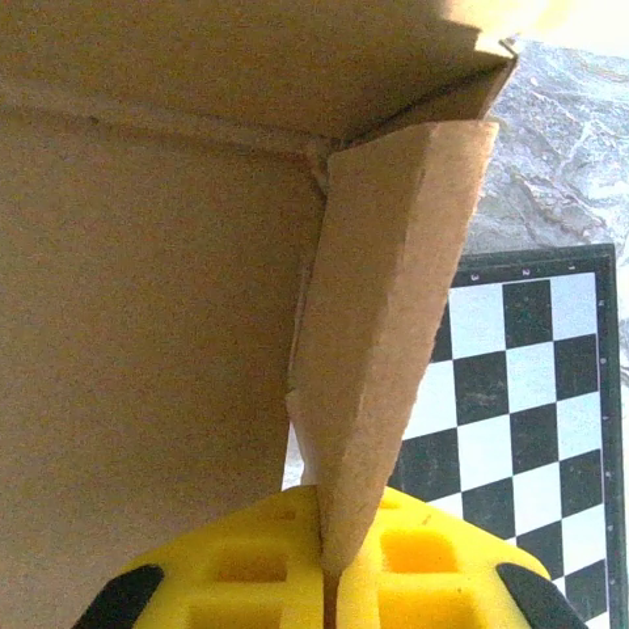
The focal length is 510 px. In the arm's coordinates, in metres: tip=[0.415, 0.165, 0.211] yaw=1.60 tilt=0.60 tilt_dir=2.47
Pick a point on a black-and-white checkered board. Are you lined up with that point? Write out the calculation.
Black-and-white checkered board: pixel (518, 395)
Spot straight below the gripper: (275, 465)
Offset right in the picture: about 0.198 m
Offset up in the picture: about -0.016 m (as if seen from straight overhead; perspective puts the point's pixel above the landing spot)
Picture right, in the arm's axes = (cos(yaw), sin(yaw)) = (cos(1.60), sin(1.60)) = (-0.029, 1.000)
Picture up, in the arm's axes = (-sin(yaw), cos(yaw)) = (-1.000, -0.029)
Move = offset right * picture right + offset up * picture up = 0.198 * (-0.029, 1.000) + (-0.016) * (-1.000, -0.029) = (0.010, 0.198) m
Goal = tip + move = (0.415, 0.165) + (0.010, 0.198) = (0.425, 0.363) m
Distance to move = sqrt(0.010^2 + 0.198^2) = 0.198 m
Lined up (within 0.02 m)? 0.198 >= 0.02, so no
